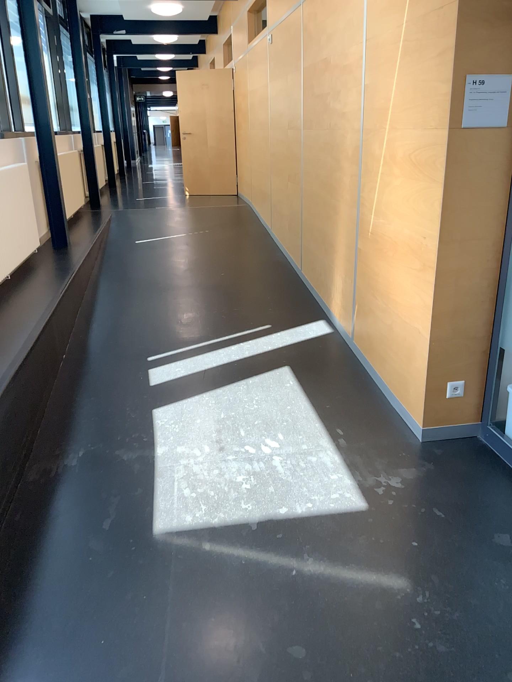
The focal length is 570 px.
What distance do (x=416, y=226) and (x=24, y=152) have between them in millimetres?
3422

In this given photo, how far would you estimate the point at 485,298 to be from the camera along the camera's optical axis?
2762 mm

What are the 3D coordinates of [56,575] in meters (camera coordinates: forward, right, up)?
(2.15, -0.75, -0.92)

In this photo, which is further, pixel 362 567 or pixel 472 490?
pixel 472 490

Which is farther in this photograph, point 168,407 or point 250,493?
point 168,407

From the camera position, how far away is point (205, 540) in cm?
231

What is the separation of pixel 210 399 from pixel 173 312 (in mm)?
1455

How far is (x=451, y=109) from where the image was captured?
2.47m

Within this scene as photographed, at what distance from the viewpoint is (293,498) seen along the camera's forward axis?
257 centimetres

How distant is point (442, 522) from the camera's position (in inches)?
93.7

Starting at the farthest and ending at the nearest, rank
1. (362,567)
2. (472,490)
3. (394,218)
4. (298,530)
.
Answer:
1. (394,218)
2. (472,490)
3. (298,530)
4. (362,567)

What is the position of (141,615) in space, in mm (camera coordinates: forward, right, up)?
(1964, -392, -975)

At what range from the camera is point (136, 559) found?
2223 mm

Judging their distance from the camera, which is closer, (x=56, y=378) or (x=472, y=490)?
(x=472, y=490)

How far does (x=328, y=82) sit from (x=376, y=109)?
1092 millimetres

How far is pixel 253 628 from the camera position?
74.8 inches

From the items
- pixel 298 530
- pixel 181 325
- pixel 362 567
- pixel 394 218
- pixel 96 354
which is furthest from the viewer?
pixel 181 325

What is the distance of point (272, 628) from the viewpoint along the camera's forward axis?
6.23 feet

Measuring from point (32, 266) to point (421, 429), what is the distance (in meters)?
3.30

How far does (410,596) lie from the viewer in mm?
2014

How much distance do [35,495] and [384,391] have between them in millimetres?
2039

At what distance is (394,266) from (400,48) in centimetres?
112

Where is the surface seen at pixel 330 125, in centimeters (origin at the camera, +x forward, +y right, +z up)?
(419, 56, 154)
